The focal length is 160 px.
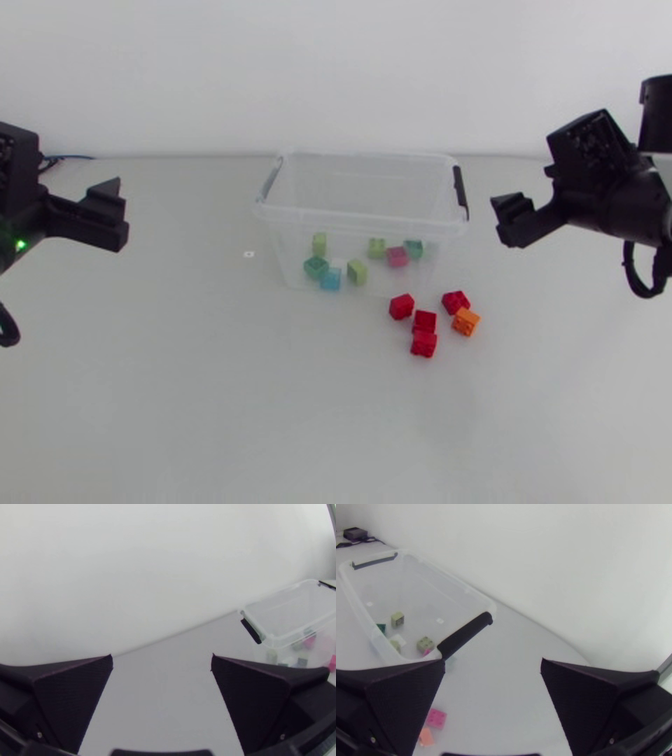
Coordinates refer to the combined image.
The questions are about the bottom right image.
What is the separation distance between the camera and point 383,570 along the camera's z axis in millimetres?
268

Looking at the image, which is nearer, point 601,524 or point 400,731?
point 400,731

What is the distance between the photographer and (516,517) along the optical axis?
0.453 m

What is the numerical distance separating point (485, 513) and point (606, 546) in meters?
0.453

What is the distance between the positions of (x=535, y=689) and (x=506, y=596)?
0.385m

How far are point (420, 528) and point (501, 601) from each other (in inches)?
20.57

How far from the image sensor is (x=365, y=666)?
9.12 inches

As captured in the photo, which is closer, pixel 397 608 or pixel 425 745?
pixel 425 745

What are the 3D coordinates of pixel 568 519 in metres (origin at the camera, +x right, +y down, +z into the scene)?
(0.225, -0.366, 0.406)

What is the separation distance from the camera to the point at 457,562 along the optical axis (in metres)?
0.607

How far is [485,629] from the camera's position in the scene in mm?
487

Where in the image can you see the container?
(369, 609)

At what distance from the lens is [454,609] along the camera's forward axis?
29.7 cm

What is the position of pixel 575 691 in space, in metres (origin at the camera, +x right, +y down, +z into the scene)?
(0.034, 0.029, 0.066)

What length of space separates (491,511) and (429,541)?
12.54 inches

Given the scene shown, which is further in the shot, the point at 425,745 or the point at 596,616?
the point at 596,616

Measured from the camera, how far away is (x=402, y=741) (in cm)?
4.6

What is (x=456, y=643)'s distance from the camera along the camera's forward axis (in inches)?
6.67
